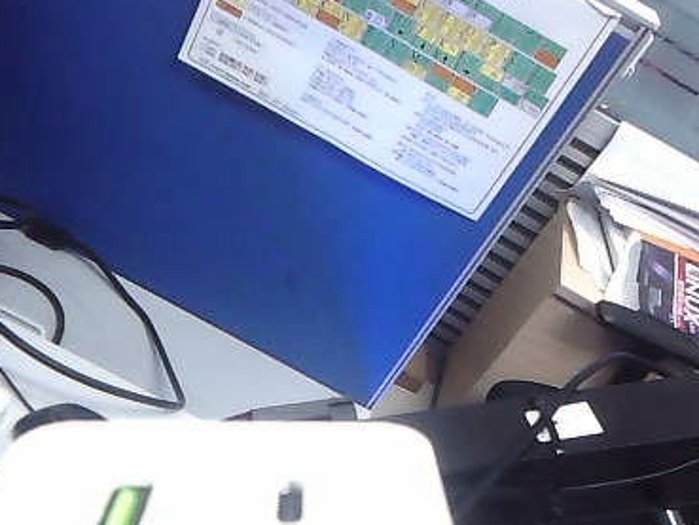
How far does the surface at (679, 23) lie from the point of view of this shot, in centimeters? About 188.1 centimeters
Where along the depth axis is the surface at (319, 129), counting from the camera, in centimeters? About 74.7 centimeters
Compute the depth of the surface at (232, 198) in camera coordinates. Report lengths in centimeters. About 79.5 centimeters
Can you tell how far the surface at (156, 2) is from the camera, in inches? About 28.4 inches
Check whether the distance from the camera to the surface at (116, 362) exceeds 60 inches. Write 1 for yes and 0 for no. 0
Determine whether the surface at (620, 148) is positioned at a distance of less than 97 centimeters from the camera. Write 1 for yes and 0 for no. 0
